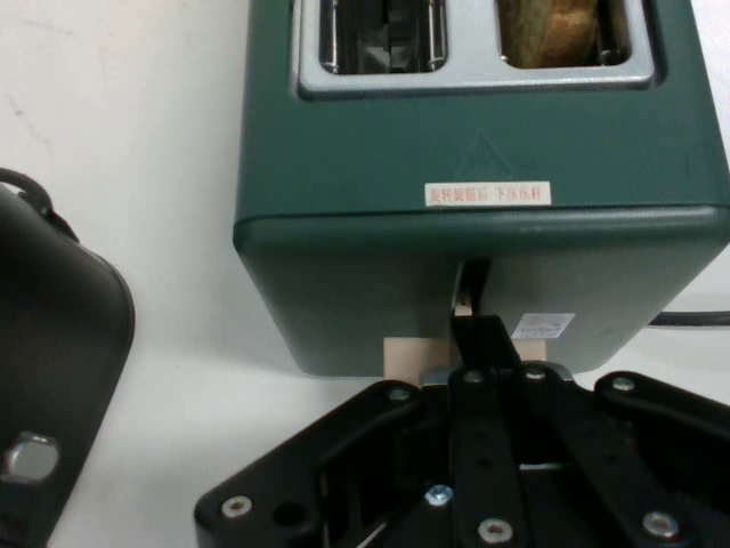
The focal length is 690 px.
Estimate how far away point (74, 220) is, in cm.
35.0
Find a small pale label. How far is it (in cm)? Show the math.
Pixel: (510, 193)
Edge pixels: (426, 194), (550, 194)
Size in the image = 550 - 426 = 124 px
Actual size: about 3.0 cm
Depth = focal length * actual size / size in the image = 690 * 3.0 / 124 = 16.7 cm
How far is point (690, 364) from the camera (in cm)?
31.1
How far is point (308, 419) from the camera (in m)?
0.308
